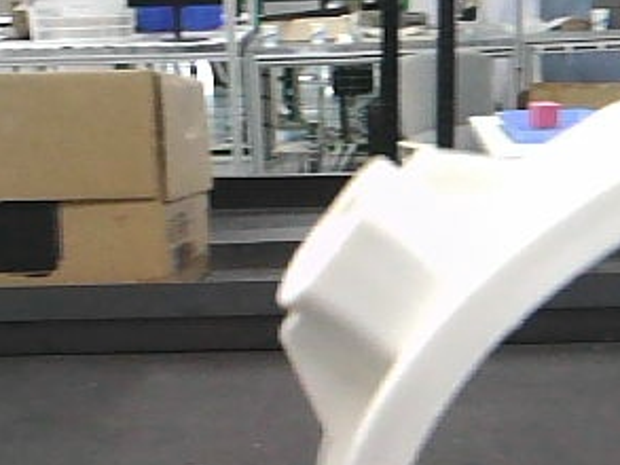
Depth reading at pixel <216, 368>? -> Somewhere near 1024 millimetres.
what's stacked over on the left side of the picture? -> those are brown cardboard boxes, one on top of the other.
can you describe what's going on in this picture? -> a big white curved part fills the right side of the view, close to the camera and a bit blurry. behind it there are cardboard boxes on a dark ledge to the left, and further back there are metal-framed workbenches with assorted equipment. the floor in front is dark grey.
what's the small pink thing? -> a small pink block
